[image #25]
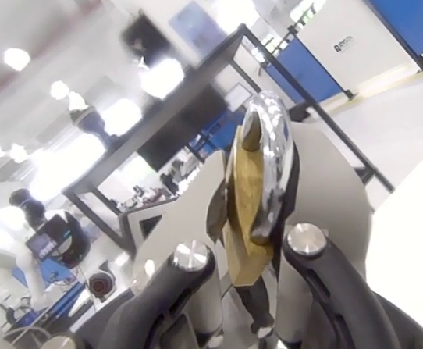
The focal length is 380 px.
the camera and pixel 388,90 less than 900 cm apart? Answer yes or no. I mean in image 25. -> Yes
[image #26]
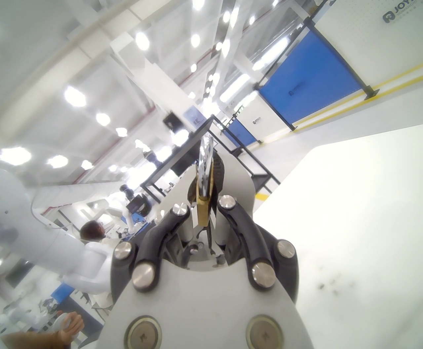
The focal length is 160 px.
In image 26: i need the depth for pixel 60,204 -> Approx. 482 cm
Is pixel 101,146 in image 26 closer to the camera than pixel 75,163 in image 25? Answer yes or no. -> Yes
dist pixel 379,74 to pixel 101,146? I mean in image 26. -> Approx. 672 cm
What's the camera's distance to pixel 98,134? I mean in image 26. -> Approx. 480 cm
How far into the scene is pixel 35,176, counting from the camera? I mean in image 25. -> Approx. 693 cm
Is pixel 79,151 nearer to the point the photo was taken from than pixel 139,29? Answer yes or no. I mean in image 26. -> No
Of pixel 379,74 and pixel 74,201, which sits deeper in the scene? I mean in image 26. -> Pixel 74,201
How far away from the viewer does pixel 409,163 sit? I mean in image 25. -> Approx. 221 cm
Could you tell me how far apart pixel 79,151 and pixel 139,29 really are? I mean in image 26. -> Approx. 383 cm
